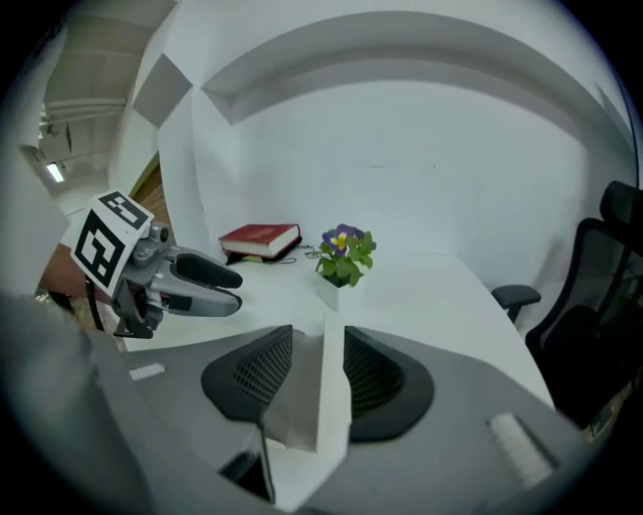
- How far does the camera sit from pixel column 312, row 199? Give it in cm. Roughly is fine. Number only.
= 52
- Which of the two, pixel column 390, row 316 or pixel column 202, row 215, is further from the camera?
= pixel column 202, row 215
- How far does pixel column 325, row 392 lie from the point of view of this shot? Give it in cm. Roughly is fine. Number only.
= 15
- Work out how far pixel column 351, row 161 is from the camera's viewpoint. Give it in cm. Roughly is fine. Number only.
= 43
